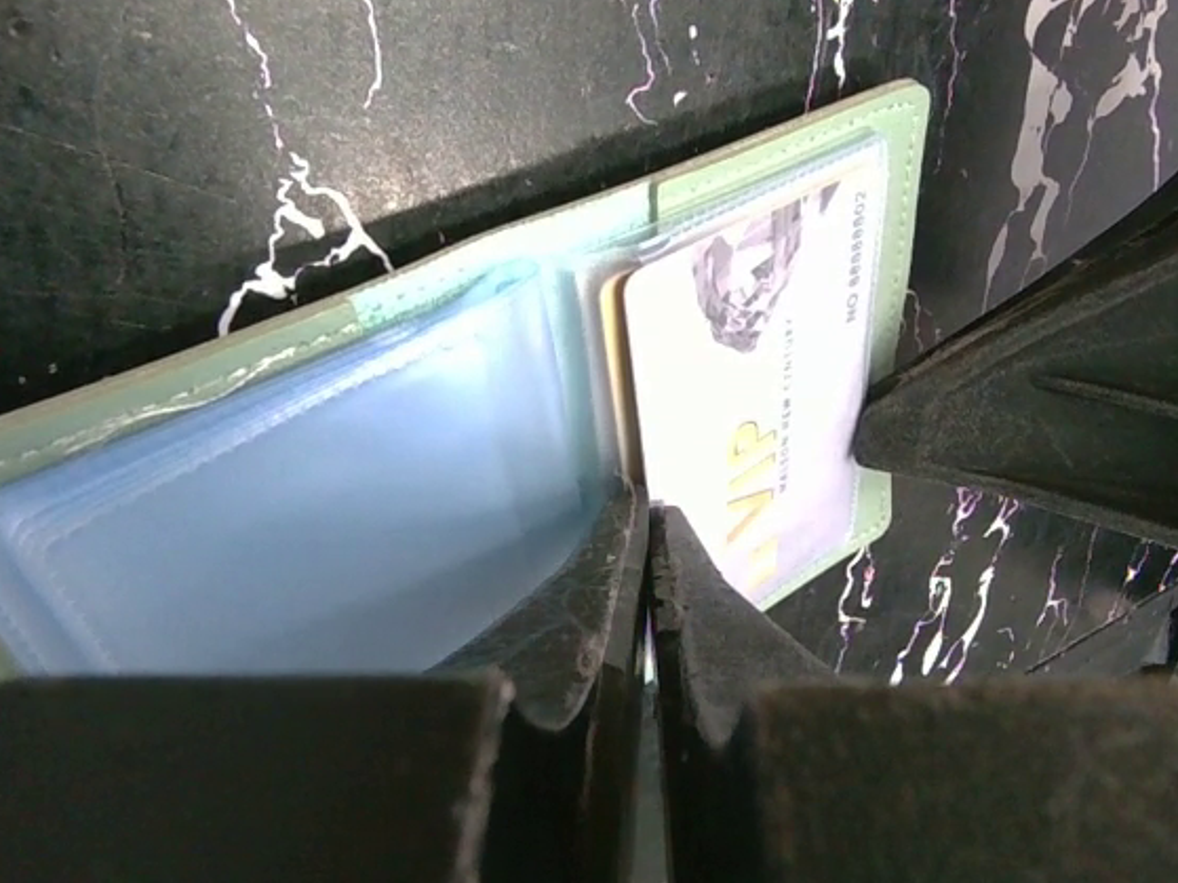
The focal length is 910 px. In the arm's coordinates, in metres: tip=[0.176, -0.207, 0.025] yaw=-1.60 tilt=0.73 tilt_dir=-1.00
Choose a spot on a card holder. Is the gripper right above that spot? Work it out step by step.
Card holder: at (312, 530)
Spot straight below the gripper: (623, 498)
Error right in the picture ~ -0.049 m
Error up in the picture ~ 0.014 m, after correcting for the viewing angle (in raw pixels, the point is below the landing spot)
Picture right, in the arm's axes = (cos(yaw), sin(yaw)) = (cos(-1.60), sin(-1.60)) = (-0.029, -1.000)
Picture up, in the arm's axes = (-sin(yaw), cos(yaw)) = (1.000, -0.029)
Move = error right * picture right + error up * picture up = -0.049 * (-0.029, -1.000) + 0.014 * (1.000, -0.029) = (0.015, 0.049) m
New position = tip + move = (0.176, -0.207) + (0.015, 0.049) = (0.191, -0.158) m
Length of the move = sqrt(0.015**2 + 0.049**2) = 0.051 m
Lined up (within 0.02 m)? 0.051 >= 0.02, so no
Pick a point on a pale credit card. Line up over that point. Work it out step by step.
Pale credit card: at (747, 304)
Spot straight below the gripper: (623, 498)
Error right in the picture ~ 0.023 m
Error up in the picture ~ 0.031 m
Picture right, in the arm's axes = (cos(yaw), sin(yaw)) = (cos(-1.60), sin(-1.60)) = (-0.029, -1.000)
Picture up, in the arm's axes = (-sin(yaw), cos(yaw)) = (1.000, -0.029)
Move = error right * picture right + error up * picture up = 0.023 * (-0.029, -1.000) + 0.031 * (1.000, -0.029) = (0.030, -0.024) m
New position = tip + move = (0.176, -0.207) + (0.030, -0.024) = (0.206, -0.231) m
Length of the move = sqrt(0.030**2 + (-0.024)**2) = 0.038 m
Lined up already (within 0.02 m)? 0.038 >= 0.02, so no
